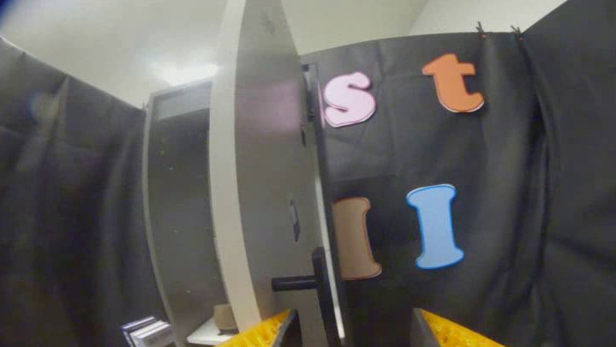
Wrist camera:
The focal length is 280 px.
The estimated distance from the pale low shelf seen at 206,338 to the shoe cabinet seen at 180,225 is 11.8 inches.
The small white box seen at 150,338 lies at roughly 23.3 inches from the camera.
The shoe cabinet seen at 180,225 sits 24.4 inches from the camera.
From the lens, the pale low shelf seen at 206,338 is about 18.9 inches away.
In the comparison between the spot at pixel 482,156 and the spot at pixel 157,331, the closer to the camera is the spot at pixel 157,331.
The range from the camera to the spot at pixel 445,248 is 30.6 inches.
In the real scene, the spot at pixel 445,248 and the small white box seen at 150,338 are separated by 38.6 inches, point to point.
